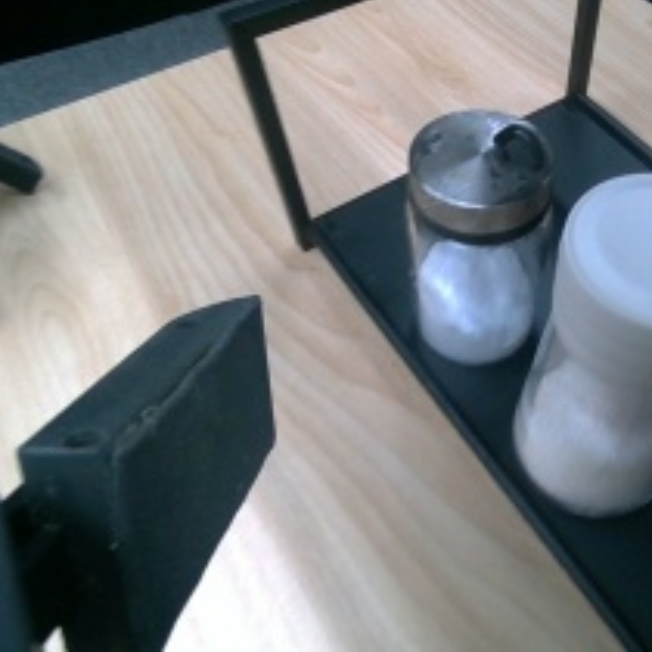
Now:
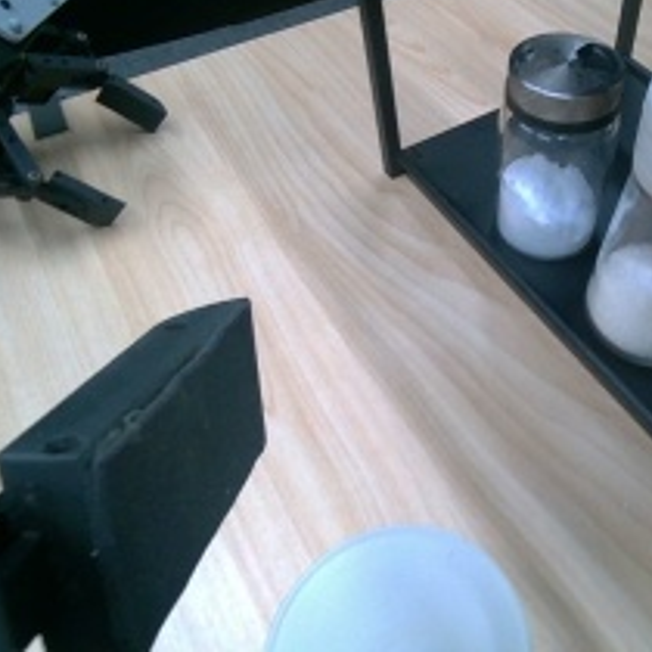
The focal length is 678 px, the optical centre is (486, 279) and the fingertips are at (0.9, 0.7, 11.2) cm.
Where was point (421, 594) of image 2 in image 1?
out of view
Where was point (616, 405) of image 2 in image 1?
[548, 556]
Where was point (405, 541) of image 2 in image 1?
out of view
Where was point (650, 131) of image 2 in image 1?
[567, 288]
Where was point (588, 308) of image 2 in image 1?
[515, 445]
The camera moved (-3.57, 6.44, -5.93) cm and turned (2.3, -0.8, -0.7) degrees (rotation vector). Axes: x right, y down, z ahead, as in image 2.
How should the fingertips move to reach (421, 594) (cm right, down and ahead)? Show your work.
Match in image 1: out of view, so can't triangulate
Estimated depth ≈ 14.7 cm
Right of the camera = (x − centre x) × depth / focal length = (421 − 486) × 14.7 / 678 = -1.4 cm
Down from the camera = (y − centre y) × depth / focal length = (594 − 279) × 14.7 / 678 = 6.8 cm
Offset = (right, down, depth) − fingertips = (-1.4, 6.8, 14.7) − (0.9, 0.7, 11.2) = (-2.3, 6.1, 3.5) cm
Between the fingers? no
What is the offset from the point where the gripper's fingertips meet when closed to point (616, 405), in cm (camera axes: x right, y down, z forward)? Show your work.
Match in image 1: (548, 556)
Lens distortion: small
With the camera's turn undone = (548, 556) rotated by (-2.3, 0.8, 0.7) degrees = (555, 590)
Shift in y = 590 − 405 = 185 px
Pixels from centre = 590 − 279 = 311 px
Depth = (focal length × move down − pixels from centre × move ahead) / shift = (678 × 6.44 − 311 × (-5.93)) / 185 = (4366.32 − (-1844.23)) / 185 = 6210.55 / 185 = 33.6 cm
Right of the camera = (x − centre x) × depth / focal length = (616 − 486) × 33.6 / 678 = 6.4 cm
Down from the camera = (y − centre y) × depth / focal length = (405 − 279) × 33.6 / 678 = 6.2 cm
Offset = (right, down, depth) − fingertips = (6.4, 6.2, 33.6) − (0.9, 0.7, 11.2) = (5.5, 5.5, 22.4) cm
Between the fingers? no
